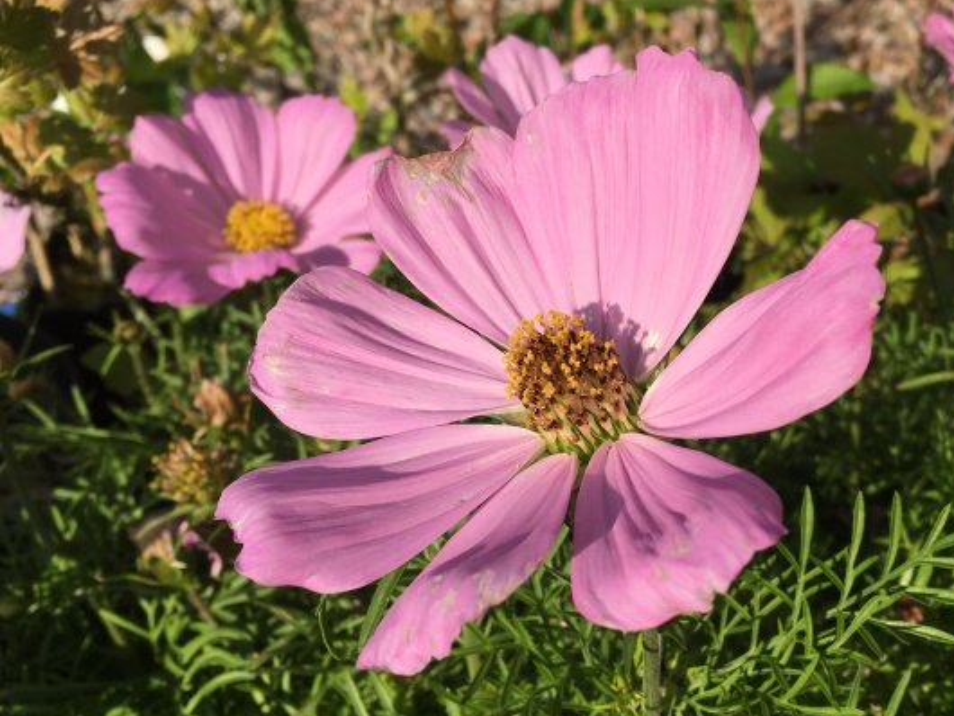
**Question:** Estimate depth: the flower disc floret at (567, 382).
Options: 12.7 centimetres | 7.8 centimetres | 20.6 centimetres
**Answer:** 20.6 centimetres

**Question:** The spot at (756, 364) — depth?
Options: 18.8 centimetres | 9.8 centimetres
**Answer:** 18.8 centimetres

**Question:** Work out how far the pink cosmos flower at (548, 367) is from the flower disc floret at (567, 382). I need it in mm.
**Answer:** 5 millimetres

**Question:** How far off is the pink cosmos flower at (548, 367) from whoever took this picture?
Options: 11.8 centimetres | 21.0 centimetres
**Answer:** 21.0 centimetres

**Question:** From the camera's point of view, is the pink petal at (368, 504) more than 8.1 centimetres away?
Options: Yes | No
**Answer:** Yes

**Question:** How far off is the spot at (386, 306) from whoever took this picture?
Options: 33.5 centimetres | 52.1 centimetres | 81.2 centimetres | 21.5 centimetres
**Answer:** 21.5 centimetres

